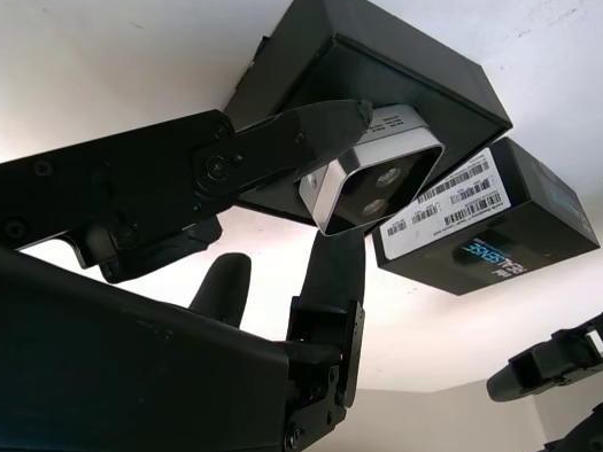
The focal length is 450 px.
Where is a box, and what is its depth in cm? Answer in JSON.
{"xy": [503, 219], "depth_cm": 22.3}
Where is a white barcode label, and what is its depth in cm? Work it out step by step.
Pixel: (472, 195)
Endpoints: (380, 231), (500, 177)
Apparent size = sqrt((500 - 380)**2 + (231 - 177)**2) = 132 px
True size ~ 7.2 cm
Depth = focal length * true size / apparent size = 450 * 7.2 / 132 = 24.5 cm
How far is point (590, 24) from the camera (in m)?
0.17
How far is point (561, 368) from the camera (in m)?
0.28
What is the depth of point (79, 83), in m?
0.18
